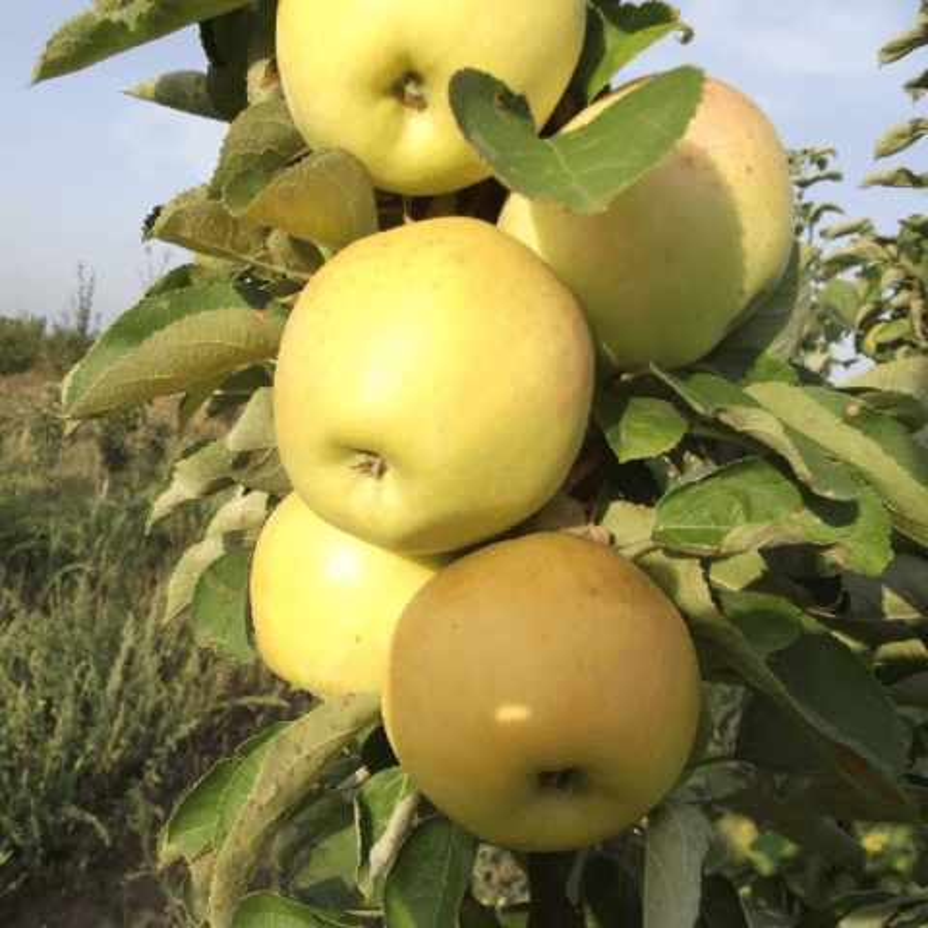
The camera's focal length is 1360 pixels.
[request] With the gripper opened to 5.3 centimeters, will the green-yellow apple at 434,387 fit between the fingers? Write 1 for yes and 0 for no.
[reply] 0
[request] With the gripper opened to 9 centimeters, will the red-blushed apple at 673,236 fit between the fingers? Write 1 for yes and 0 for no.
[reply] 1
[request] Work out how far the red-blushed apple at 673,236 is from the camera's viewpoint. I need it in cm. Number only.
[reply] 34.2
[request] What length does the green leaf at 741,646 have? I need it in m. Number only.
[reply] 0.109
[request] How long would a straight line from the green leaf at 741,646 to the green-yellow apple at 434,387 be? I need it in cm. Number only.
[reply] 9.7
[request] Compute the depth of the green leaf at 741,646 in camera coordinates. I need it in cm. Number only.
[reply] 32.7
